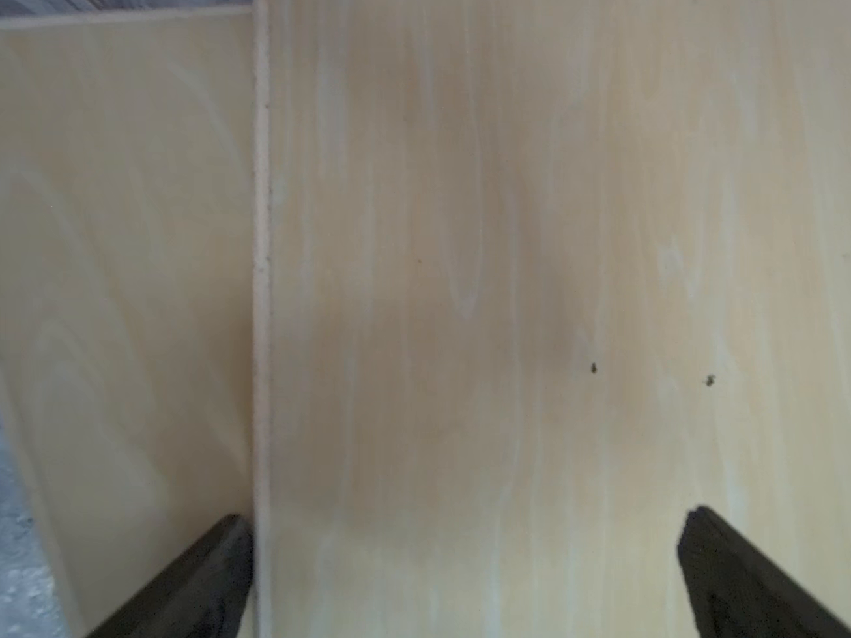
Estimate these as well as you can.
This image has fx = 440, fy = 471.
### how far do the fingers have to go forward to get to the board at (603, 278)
57mm

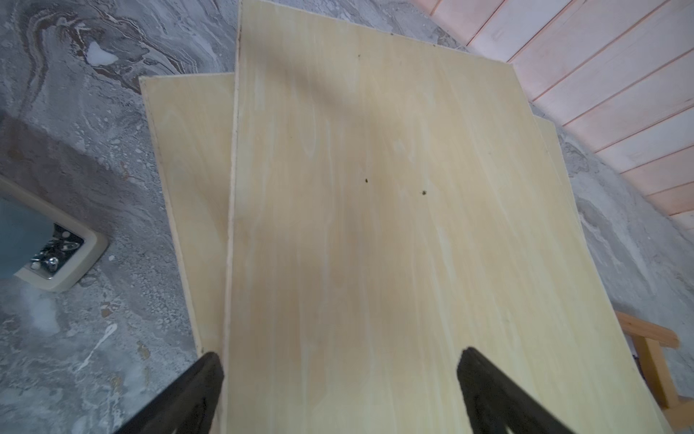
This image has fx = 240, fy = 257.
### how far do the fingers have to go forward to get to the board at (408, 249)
85mm

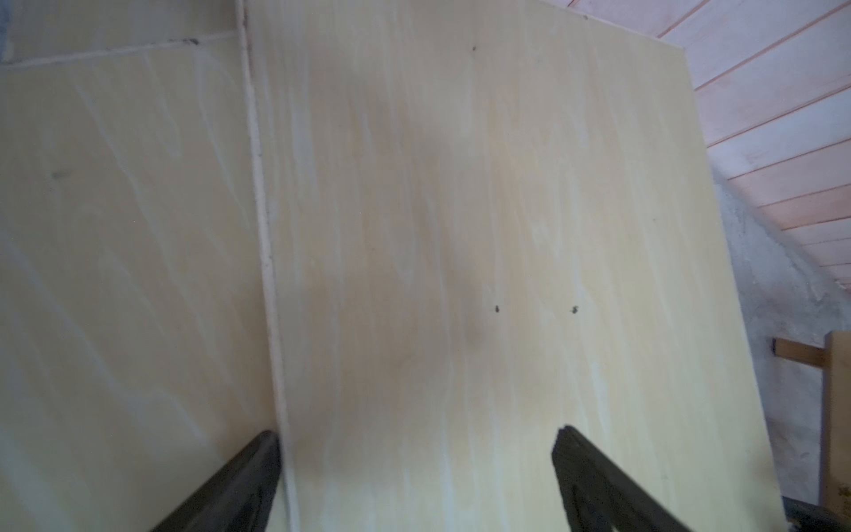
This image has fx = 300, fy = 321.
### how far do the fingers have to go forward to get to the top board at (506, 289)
61mm

